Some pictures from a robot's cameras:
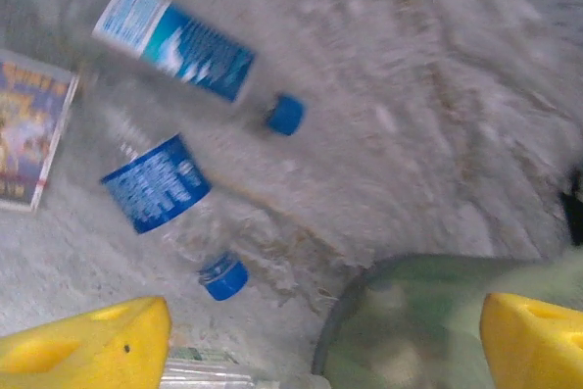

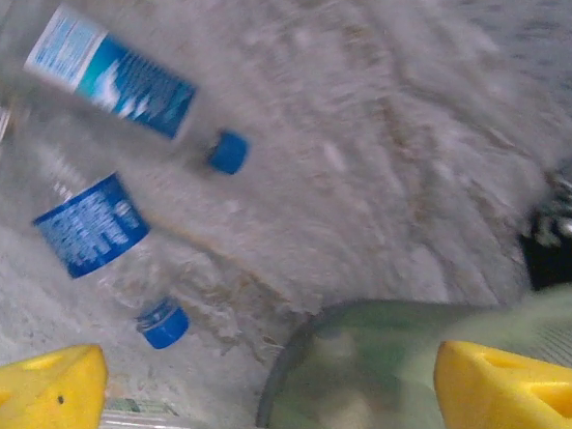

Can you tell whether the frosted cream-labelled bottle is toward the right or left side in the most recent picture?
Left
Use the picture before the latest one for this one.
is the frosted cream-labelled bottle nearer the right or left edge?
Left
